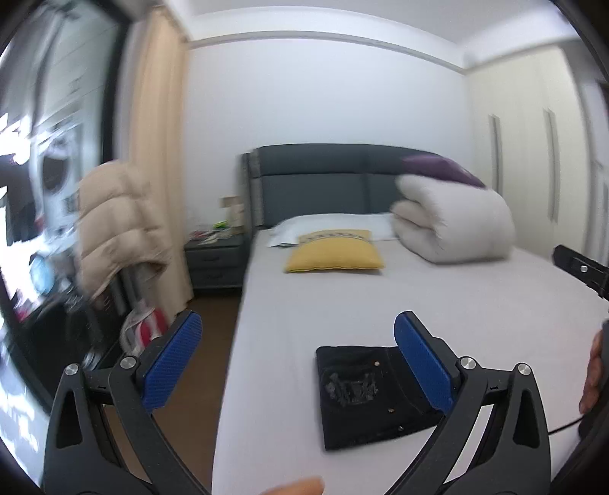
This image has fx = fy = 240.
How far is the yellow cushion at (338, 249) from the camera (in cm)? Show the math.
True size ~ 37.4 cm
Opposite edges: (293, 251), (375, 248)
Size in pixels = sqrt((375 - 293)**2 + (251 - 248)**2) = 82 px
Depth = focal length * true size / size in pixels = 240 * 37.4 / 82 = 109.5 cm
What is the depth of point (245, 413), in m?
0.360
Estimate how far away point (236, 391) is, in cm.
41.8
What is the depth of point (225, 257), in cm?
160.0
